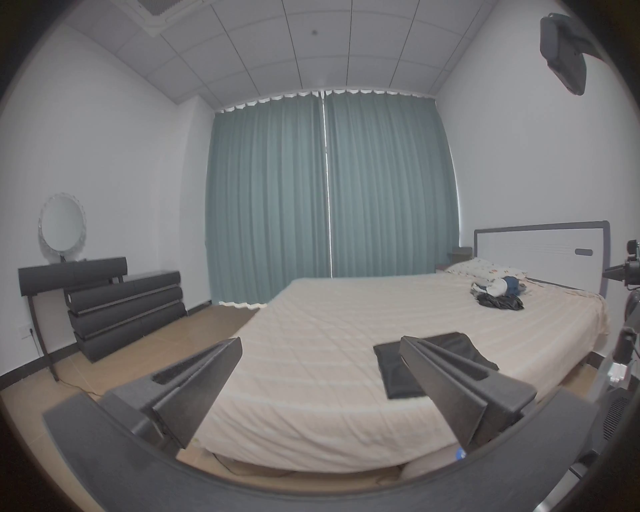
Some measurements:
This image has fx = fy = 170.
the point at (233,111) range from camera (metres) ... 1.93
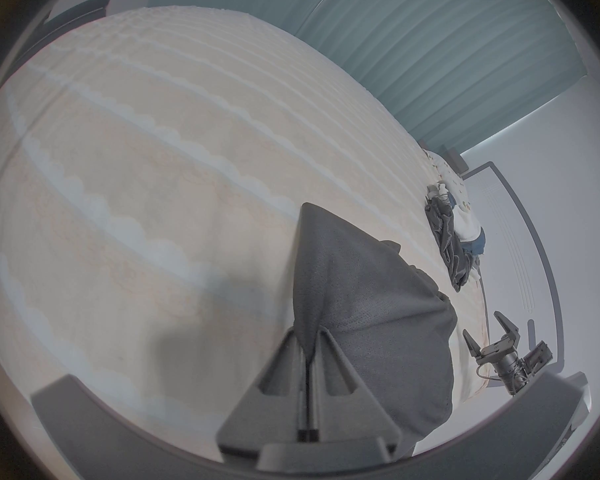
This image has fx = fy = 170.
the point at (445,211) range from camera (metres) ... 0.35
